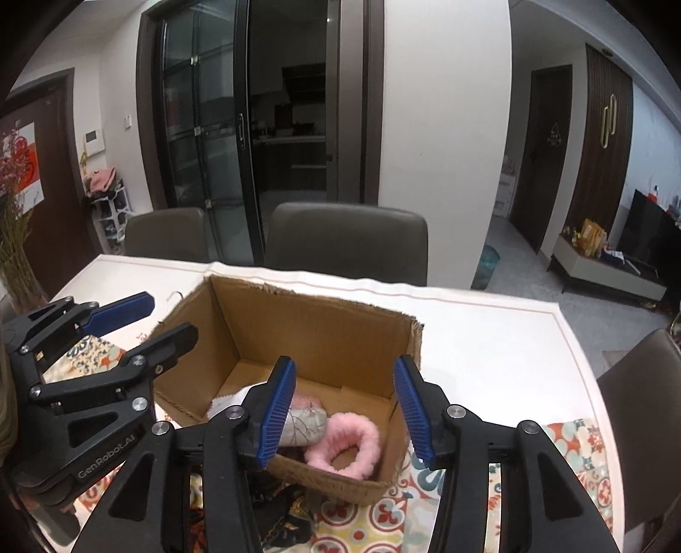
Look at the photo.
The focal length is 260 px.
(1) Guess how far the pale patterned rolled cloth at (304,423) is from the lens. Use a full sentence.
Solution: Looking through the camera, the pale patterned rolled cloth at (304,423) is about 20.3 centimeters away.
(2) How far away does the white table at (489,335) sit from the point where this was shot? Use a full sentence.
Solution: In camera coordinates, the white table at (489,335) has a depth of 40.4 centimeters.
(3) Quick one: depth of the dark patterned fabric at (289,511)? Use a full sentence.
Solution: The distance from the camera to the dark patterned fabric at (289,511) comes out to 16.7 centimeters.
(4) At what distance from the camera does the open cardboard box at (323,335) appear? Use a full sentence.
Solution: The camera depth at the open cardboard box at (323,335) is 26.9 centimeters.
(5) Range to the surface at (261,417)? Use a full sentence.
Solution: The range from the camera to the surface at (261,417) is 7.7 centimeters.
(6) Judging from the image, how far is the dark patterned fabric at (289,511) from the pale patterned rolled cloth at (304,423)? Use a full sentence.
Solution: The straight-line distance between the dark patterned fabric at (289,511) and the pale patterned rolled cloth at (304,423) is 8.9 centimeters.
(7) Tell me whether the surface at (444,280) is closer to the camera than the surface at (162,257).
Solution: No.
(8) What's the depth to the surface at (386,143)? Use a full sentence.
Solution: The camera depth at the surface at (386,143) is 105.3 centimeters.
